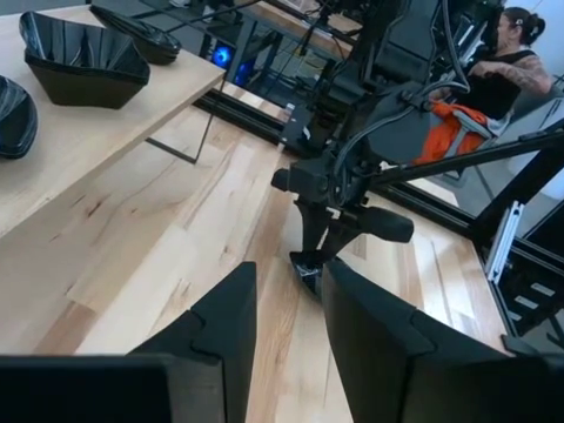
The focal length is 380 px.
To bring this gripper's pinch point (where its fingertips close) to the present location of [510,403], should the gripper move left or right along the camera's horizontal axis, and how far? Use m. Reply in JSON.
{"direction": "right", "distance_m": 0.021}

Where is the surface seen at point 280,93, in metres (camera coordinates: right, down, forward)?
(-0.017, -0.825, 2.674)

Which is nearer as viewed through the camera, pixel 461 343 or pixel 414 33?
pixel 461 343

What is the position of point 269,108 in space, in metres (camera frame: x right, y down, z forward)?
(-0.028, -0.221, 0.821)

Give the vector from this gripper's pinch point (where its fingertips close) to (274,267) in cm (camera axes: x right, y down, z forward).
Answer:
(-1.3, 4.8, 35.8)

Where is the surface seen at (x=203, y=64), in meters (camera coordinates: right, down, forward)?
(-0.098, -0.184, 0.470)

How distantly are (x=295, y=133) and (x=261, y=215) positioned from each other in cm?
24.6

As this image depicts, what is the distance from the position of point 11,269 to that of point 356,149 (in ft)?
1.130

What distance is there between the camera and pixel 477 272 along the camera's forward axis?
667 millimetres

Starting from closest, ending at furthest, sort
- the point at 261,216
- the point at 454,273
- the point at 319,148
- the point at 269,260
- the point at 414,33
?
the point at 414,33 → the point at 269,260 → the point at 261,216 → the point at 454,273 → the point at 319,148

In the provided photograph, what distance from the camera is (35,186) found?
0.698ft

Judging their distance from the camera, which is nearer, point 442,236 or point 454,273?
point 454,273

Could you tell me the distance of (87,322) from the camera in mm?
316

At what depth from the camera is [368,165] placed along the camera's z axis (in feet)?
1.307

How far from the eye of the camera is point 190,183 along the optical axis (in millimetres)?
526

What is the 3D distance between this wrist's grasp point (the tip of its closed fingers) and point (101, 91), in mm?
250

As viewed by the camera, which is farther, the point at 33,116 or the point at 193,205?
the point at 193,205

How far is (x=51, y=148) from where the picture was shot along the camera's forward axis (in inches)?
9.51

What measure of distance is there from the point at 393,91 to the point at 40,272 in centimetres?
37.6

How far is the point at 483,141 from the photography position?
1888mm

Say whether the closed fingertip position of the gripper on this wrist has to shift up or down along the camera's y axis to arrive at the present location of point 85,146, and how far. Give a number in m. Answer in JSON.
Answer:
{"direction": "up", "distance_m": 0.066}

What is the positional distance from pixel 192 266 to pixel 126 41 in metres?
0.232

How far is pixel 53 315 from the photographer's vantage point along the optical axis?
308mm

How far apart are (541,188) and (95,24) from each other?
717 mm

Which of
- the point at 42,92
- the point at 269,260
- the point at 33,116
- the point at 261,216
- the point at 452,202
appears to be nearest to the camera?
the point at 33,116

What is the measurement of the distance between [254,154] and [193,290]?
0.329 metres

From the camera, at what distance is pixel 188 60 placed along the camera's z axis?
459mm
